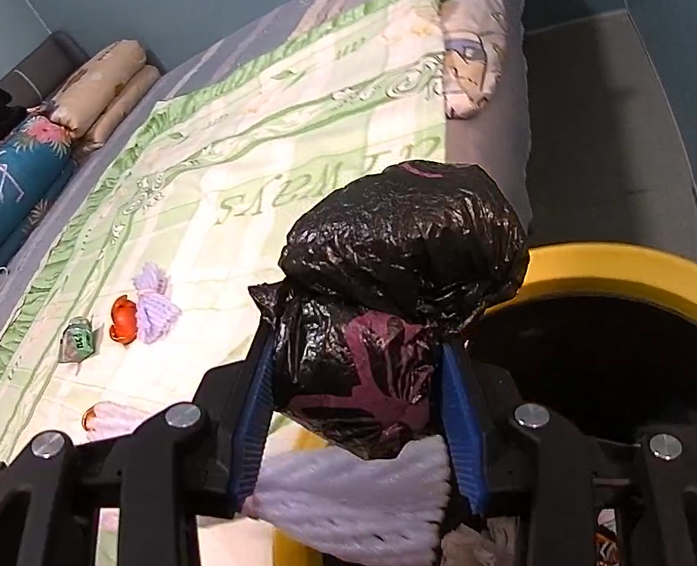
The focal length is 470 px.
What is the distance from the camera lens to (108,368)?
0.570 metres

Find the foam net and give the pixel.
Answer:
(360, 503)

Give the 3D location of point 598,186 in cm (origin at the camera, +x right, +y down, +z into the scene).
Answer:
(54.9, -19.5, 89.5)

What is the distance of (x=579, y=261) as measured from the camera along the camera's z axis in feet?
0.753

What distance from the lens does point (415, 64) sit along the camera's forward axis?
602 mm

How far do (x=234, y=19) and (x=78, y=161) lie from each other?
93.5 cm

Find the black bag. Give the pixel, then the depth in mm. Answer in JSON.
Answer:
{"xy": [405, 262], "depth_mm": 101}

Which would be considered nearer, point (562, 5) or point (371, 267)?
point (371, 267)

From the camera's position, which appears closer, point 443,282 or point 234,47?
point 443,282

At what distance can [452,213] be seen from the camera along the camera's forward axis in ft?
0.343

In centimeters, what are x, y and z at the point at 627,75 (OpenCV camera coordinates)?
(78.3, -54.8, 102.5)

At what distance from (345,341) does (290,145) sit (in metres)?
0.572

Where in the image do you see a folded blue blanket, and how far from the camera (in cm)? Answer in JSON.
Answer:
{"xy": [5, 187], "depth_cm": 135.3}

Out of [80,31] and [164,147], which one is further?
[80,31]

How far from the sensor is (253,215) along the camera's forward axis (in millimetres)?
590

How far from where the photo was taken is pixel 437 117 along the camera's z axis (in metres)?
0.500

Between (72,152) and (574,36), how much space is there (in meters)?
2.026

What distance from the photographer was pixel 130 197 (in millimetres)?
946

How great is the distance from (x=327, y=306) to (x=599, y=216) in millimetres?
922

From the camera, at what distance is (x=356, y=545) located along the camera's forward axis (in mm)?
151
